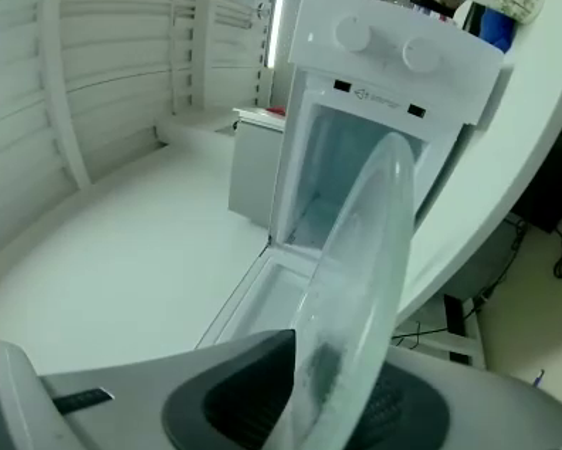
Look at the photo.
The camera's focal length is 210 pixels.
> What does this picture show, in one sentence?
A gripper is holding a clear round plate near an open white appliance with two knobs.
> Please report the distance between the lens and the point at 464,321.
805mm
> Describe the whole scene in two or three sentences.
A gripper holds a clear, slightly frosted round plate in front of a white appliance with two knobs and an open door. A pale cabinet stands behind it, and white panelled walls are on the left. Some colourful items are at the top right, and dark cables hang at the lower right.
> Which is nearer to us in this shot, the point at 362,104 or the microwave at 383,58?
the microwave at 383,58
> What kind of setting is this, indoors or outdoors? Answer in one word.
Indoors
